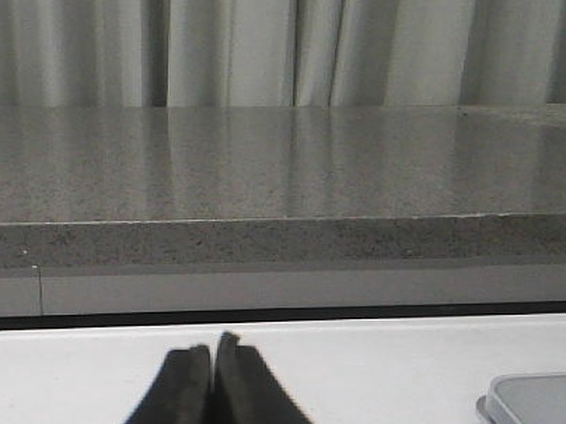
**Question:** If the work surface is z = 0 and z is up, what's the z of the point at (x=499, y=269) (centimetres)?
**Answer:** Roughly 4.0 cm

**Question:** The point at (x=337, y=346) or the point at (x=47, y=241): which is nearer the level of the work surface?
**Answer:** The point at (x=337, y=346)

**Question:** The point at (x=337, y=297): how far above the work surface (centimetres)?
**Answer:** Roughly 1.8 cm

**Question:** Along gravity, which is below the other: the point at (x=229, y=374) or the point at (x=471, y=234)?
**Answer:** The point at (x=471, y=234)

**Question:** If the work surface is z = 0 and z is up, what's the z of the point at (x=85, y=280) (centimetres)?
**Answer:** Roughly 4.1 cm

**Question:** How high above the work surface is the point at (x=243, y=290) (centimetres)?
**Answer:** Roughly 2.7 cm

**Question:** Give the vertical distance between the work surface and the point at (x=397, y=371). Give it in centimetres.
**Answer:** Roughly 0.0 cm

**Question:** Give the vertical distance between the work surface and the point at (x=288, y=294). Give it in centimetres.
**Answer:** Roughly 2.2 cm

